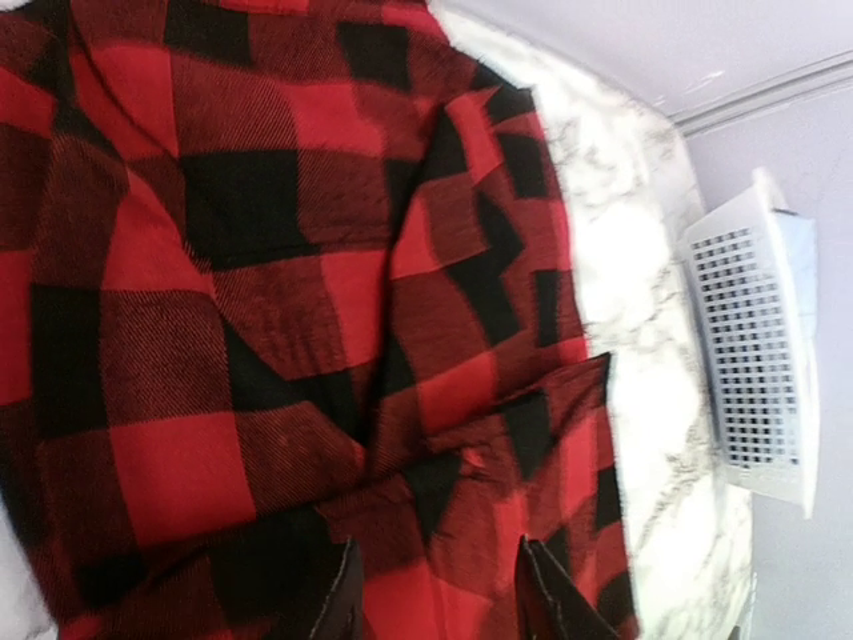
Estimate the gripper-frame move that brings the fingertips to the plaid shirt near (291, 334).
a) right by 0.047 meters, then down by 0.028 meters, then forward by 0.063 meters
b) left by 0.047 meters, then up by 0.028 meters, then forward by 0.063 meters
c) right by 0.047 meters, then up by 0.028 meters, then forward by 0.063 meters
d) left by 0.047 meters, then down by 0.028 meters, then forward by 0.063 meters

b

